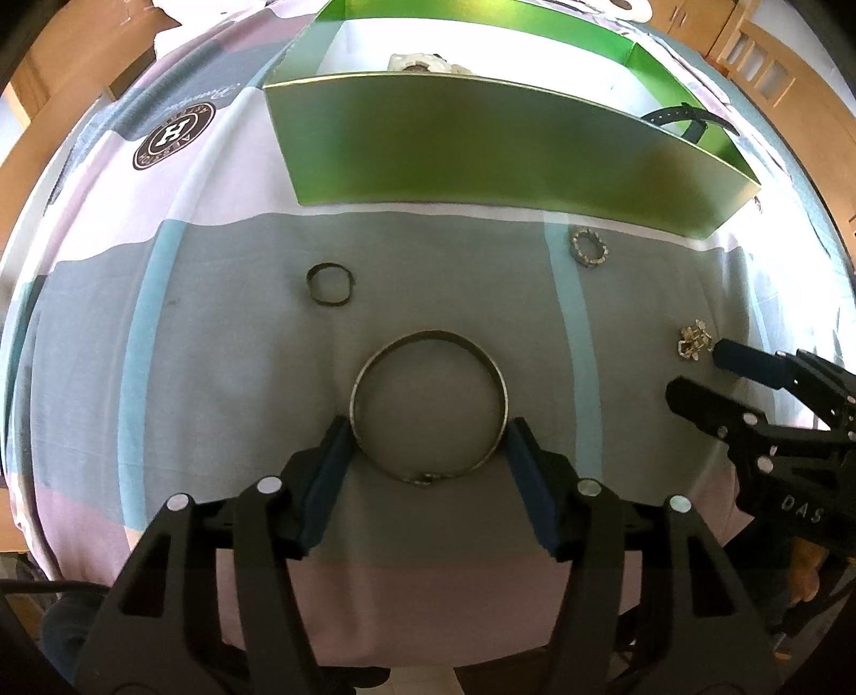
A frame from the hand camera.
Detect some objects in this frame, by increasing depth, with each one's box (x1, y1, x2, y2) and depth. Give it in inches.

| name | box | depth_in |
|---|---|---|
| green box | [264, 0, 760, 238] | 4.3 |
| cream jewelry piece | [677, 319, 713, 361] | 5.6 |
| dark metal ring | [569, 227, 609, 268] | 5.9 |

